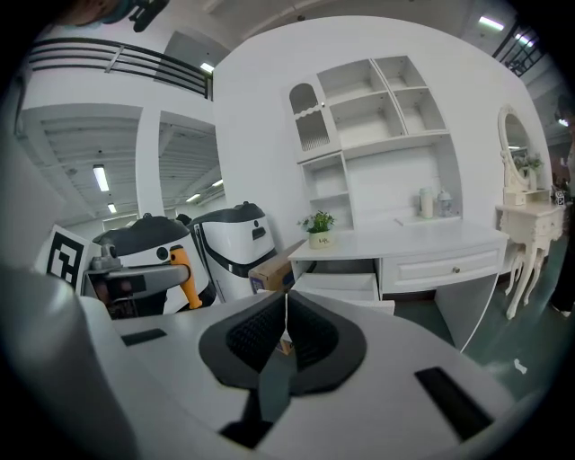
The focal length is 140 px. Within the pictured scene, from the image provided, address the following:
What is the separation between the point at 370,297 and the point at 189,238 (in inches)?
35.10

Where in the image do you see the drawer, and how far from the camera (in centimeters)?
[340, 286], 58.1 centimeters

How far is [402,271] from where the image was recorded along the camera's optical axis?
39.9cm

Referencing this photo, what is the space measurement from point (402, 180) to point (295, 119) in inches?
33.79

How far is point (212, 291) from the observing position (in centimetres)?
67.4

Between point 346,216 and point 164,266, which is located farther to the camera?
point 346,216

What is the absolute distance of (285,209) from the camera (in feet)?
4.027

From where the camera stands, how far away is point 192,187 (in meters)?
4.314

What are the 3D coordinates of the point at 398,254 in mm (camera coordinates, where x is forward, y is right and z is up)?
(400, 388, -99)

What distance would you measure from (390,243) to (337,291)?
1.046 ft

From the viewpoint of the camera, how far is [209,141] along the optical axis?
2.141m

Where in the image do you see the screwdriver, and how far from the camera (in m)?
[190, 293], 0.153 m

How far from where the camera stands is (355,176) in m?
0.924

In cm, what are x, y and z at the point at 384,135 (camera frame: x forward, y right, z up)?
(74.8, 69.3, 65.8)

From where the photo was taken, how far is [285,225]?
1.258m

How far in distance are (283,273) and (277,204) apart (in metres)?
0.717

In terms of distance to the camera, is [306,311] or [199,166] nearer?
[306,311]

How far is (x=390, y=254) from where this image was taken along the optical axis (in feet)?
1.358

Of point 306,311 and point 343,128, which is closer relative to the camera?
point 306,311
